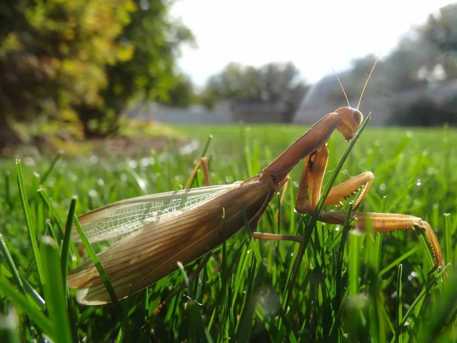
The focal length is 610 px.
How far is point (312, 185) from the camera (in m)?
0.139
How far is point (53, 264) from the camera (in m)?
0.081
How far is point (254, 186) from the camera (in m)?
0.136
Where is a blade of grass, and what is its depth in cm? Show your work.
Location: (324, 197)
Opposite edges: (283, 308), (370, 113)
Span in the image = √((370 - 283)² + (308 - 113)²) = 214 px
True span ≈ 4.0 cm
Depth = focal length × true span / span in the image = 610 × 4.0 / 214 = 11.4 cm
